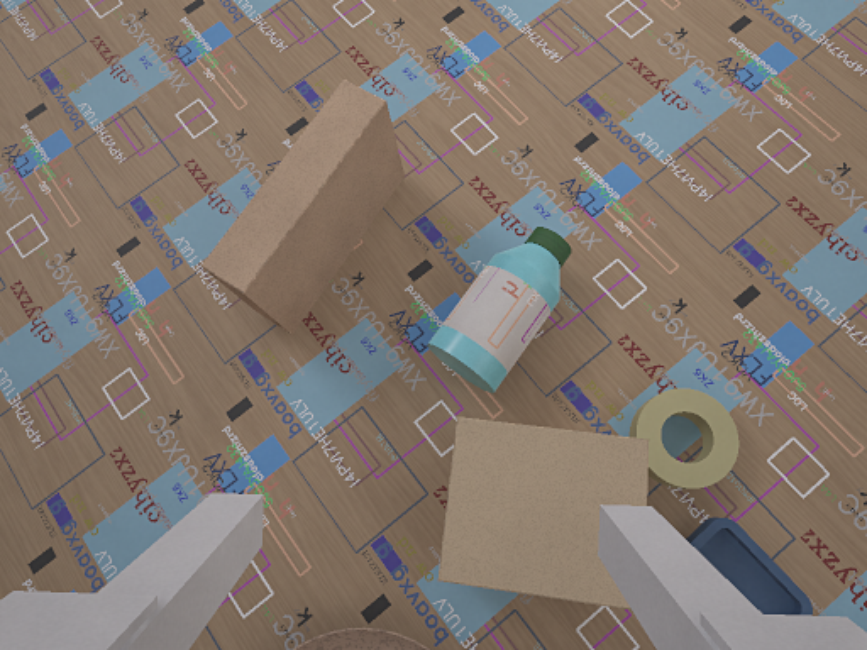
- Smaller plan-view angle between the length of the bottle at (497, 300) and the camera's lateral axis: 54 deg
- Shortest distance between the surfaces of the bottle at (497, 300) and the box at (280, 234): 94 mm
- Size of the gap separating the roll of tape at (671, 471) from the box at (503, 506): 11 mm
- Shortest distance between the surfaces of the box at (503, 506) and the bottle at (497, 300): 25 mm
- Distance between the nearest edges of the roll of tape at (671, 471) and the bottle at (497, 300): 82 mm
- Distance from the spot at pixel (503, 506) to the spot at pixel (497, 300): 127 mm
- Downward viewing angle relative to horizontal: 73 deg
